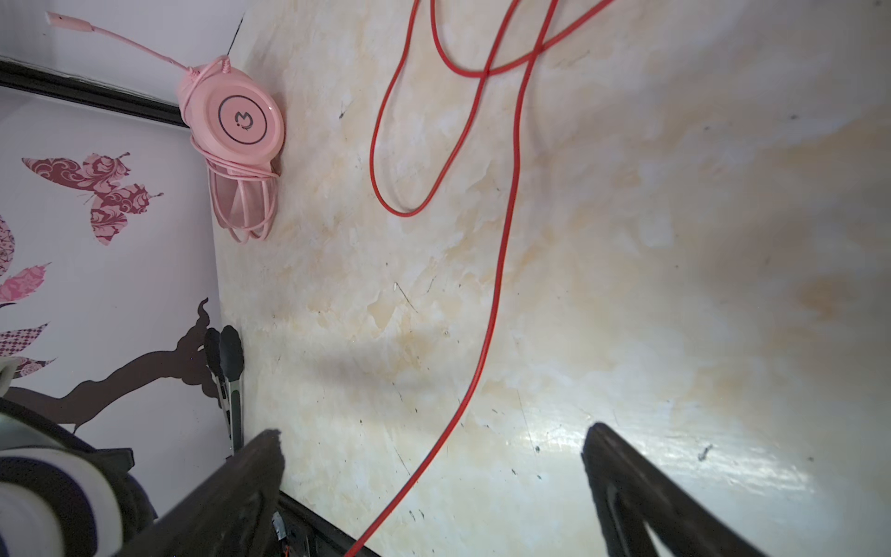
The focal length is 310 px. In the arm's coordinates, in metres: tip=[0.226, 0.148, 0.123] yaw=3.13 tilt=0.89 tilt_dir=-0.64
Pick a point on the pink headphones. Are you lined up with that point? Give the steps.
Pink headphones: at (231, 134)
Going straight down, the gripper lands at: (571, 361)
Error right in the picture ≈ -0.358 m
Error up in the picture ≈ 0.197 m
Picture right, in the arm's axes = (cos(yaw), sin(yaw)) = (cos(3.13), sin(3.13)) = (-1.000, 0.012)
Picture up, in the arm's axes = (-sin(yaw), cos(yaw)) = (-0.012, -1.000)
Move = error right × picture right + error up × picture up = -0.358 × (-1.000, 0.012) + 0.197 × (-0.012, -1.000) = (0.356, -0.201) m
New position = tip + move = (0.226, 0.148) + (0.356, -0.201) = (0.582, -0.053) m
Length of the move = √(0.356² + (-0.201)²) = 0.409 m
Lined up (within 0.02 m)? 0.409 ≥ 0.02, so no
